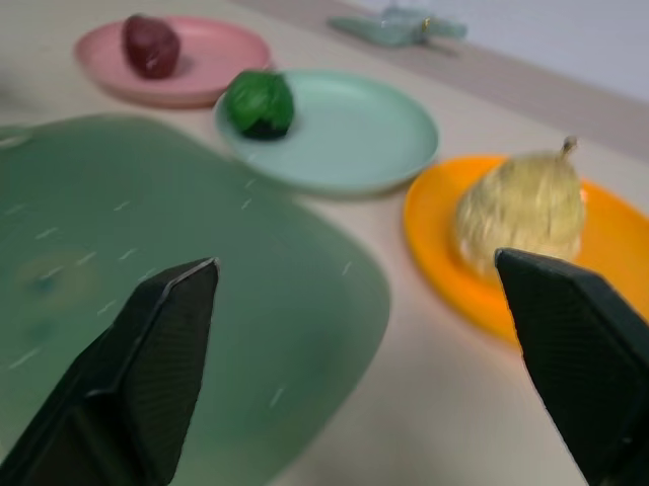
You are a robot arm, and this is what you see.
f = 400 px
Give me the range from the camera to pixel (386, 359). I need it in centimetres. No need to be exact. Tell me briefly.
The camera is separated from pixel (386, 359) by 21 centimetres.
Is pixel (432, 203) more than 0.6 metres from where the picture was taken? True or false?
false
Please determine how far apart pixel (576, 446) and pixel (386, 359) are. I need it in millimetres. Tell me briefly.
Straight-line distance, pixel (576, 446) to pixel (386, 359): 144 millimetres.
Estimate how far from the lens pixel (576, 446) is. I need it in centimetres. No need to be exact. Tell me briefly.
Looking through the camera, pixel (576, 446) is about 7 centimetres away.
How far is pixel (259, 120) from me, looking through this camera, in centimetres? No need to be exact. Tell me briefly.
The range from the camera to pixel (259, 120) is 32 centimetres.
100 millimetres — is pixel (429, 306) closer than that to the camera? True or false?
false
